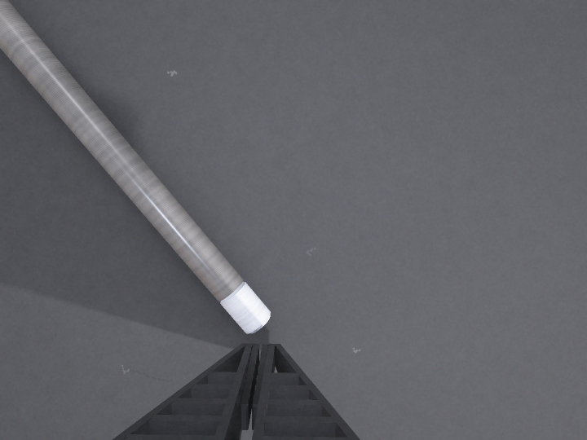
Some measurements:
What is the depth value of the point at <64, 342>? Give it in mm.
approx. 147 mm

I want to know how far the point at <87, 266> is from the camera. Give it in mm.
approx. 142 mm

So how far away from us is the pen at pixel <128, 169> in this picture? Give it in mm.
approx. 125 mm

